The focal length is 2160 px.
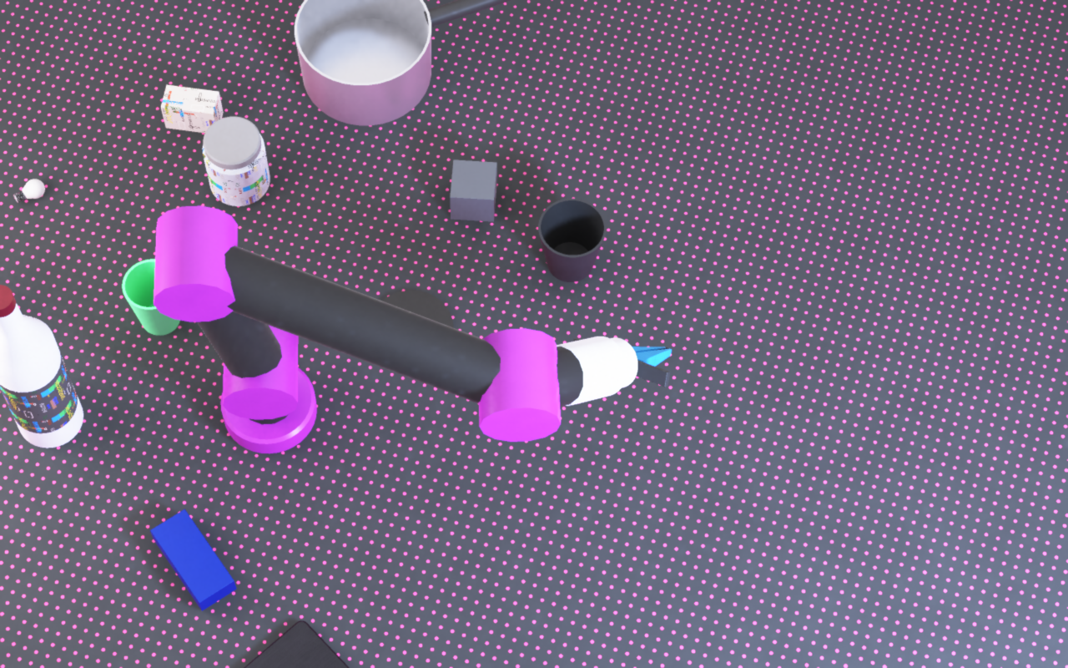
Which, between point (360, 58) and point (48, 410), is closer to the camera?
point (48, 410)

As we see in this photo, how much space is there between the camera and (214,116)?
269.0 cm

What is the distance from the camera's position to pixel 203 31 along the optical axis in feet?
9.166

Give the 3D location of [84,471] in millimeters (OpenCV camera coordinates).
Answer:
(-521, 159, 2510)

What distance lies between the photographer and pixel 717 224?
2675 mm

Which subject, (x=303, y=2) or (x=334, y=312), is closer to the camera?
(x=334, y=312)

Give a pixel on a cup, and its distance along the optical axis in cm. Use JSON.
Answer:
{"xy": [571, 238], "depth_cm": 264.9}

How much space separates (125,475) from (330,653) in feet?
1.084

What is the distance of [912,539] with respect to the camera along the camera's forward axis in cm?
248.8

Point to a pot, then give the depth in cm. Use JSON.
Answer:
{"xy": [370, 54], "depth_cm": 277.7}

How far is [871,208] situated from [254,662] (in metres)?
0.942

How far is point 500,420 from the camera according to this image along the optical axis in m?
2.217

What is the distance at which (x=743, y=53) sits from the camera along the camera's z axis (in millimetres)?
2792

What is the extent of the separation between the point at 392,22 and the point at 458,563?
0.749 m

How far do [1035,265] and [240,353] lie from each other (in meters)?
0.990

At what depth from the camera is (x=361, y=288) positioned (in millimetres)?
2626

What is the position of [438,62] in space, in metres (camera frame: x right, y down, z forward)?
(-0.123, -0.349, 2.778)

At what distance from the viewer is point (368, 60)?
277.2cm
